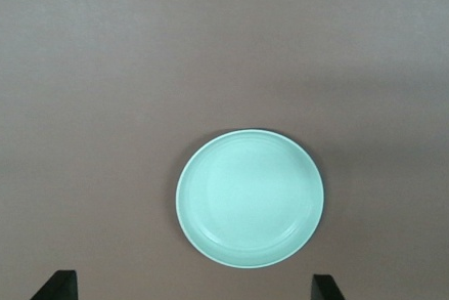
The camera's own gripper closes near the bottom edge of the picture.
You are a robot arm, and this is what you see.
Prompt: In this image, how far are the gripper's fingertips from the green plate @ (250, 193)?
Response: The green plate lies roughly 39.5 cm from the fingertips.

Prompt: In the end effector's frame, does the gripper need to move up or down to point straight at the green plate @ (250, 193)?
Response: In the gripper's frame, pointing straight at the green plate @ (250, 193) requires the gripper to move down.

